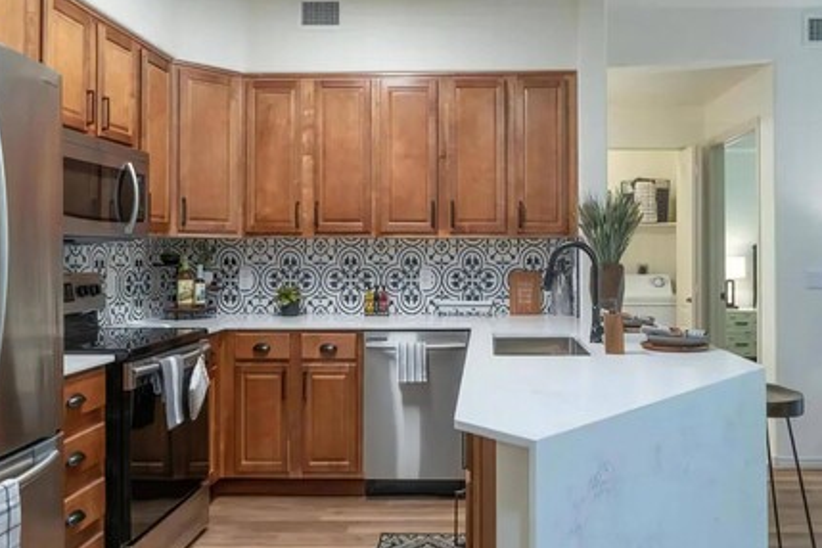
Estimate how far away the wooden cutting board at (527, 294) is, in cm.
420.7
